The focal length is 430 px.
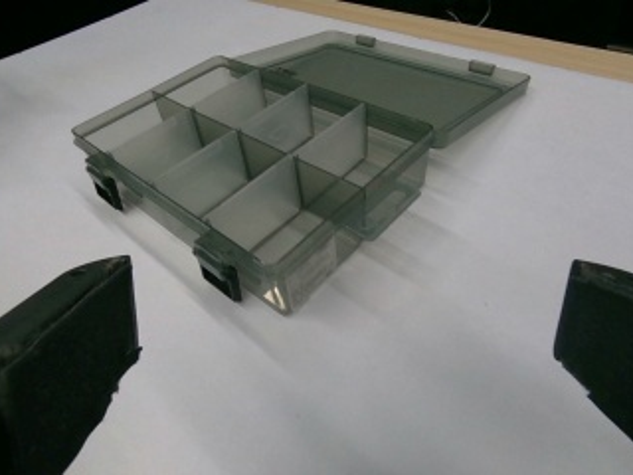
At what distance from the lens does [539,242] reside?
22.7cm

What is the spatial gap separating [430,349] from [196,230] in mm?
123

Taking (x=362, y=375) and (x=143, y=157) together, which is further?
(x=143, y=157)

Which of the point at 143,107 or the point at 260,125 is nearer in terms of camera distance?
the point at 260,125

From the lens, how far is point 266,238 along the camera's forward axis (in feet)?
0.81

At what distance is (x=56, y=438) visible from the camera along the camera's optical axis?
0.202 ft

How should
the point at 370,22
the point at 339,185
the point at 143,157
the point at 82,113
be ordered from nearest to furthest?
1. the point at 339,185
2. the point at 143,157
3. the point at 82,113
4. the point at 370,22

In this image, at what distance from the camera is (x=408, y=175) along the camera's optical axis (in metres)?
0.23

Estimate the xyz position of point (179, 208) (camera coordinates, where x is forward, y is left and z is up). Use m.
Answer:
(0.214, 0.069, 0.014)

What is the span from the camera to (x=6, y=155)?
1.139 ft

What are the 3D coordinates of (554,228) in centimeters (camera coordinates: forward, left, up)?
(23.2, -12.7, 0.5)

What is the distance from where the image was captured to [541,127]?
29.6cm

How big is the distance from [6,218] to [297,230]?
20.7 cm

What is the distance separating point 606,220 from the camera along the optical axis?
23.2 centimetres

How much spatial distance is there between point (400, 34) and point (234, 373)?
0.38 m

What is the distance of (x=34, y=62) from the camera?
0.49 metres

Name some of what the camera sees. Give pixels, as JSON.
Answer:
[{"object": "box", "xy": [254, 179]}]

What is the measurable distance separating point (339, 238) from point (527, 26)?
1.46 metres
